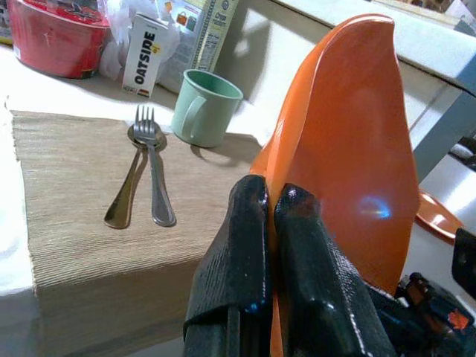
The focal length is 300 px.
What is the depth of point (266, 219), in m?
0.077
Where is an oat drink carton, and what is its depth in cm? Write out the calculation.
Pixel: (145, 52)
Opposite edges: (138, 94), (151, 20)
Apparent size = √((151 - 138)² + (94 - 20)²) = 75 px
Real size ≈ 11.1 cm
Depth = focal length × real size / apparent size = 300 × 11.1 / 75 = 44.4 cm
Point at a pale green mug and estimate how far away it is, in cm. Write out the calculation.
Pixel: (204, 108)
Opposite edges: (178, 97), (229, 122)
Apparent size = √((229 - 178)² + (122 - 97)²) = 57 px
Real size ≈ 7.5 cm
Depth = focal length × real size / apparent size = 300 × 7.5 / 57 = 39.5 cm
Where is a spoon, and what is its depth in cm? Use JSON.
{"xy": [130, 182], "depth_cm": 29.9}
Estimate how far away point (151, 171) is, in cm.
32.6
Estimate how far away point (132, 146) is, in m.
0.350
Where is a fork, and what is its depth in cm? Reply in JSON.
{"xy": [152, 167], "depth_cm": 33.2}
